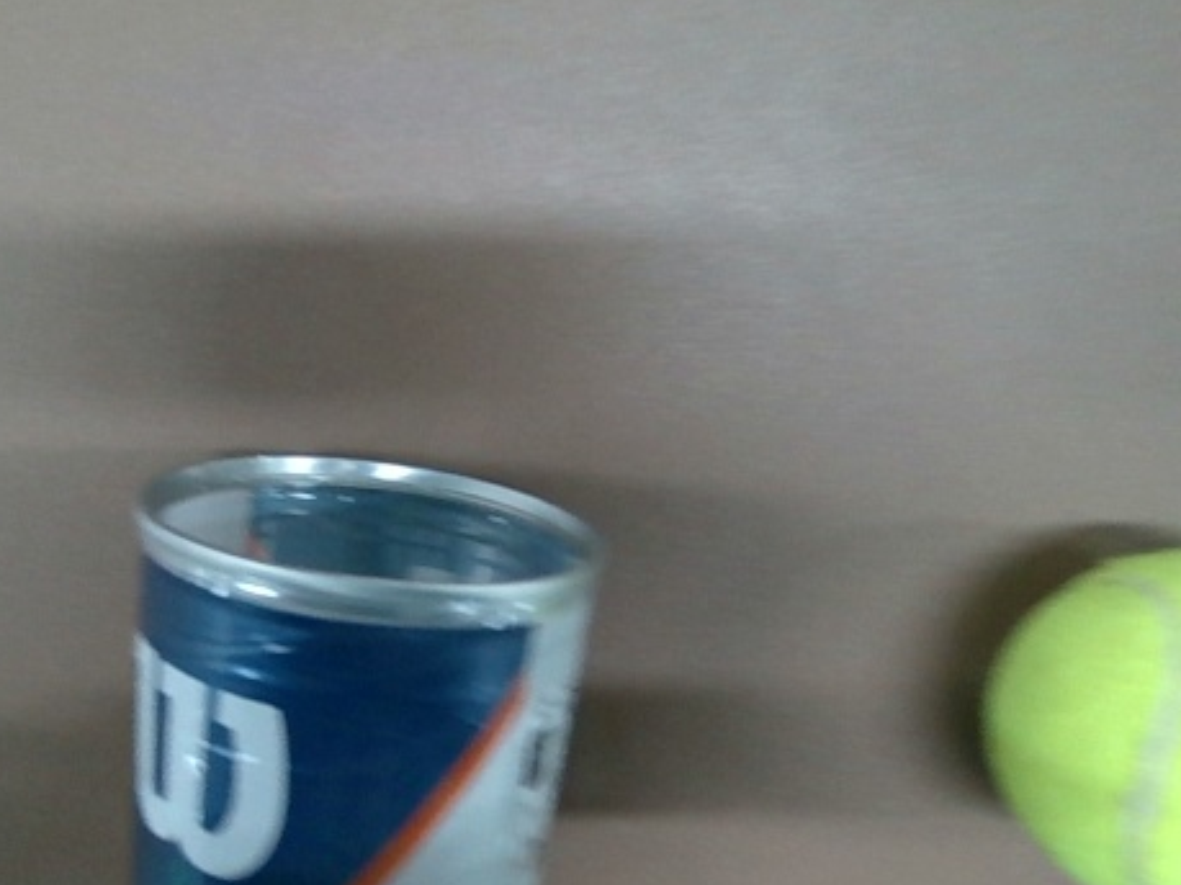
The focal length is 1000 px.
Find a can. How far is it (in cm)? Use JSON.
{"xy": [364, 629], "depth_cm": 13.4}
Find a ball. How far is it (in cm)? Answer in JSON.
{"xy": [1146, 688], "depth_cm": 15.0}
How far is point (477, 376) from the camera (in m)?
0.190
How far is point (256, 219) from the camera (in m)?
0.183
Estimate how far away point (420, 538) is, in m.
0.186
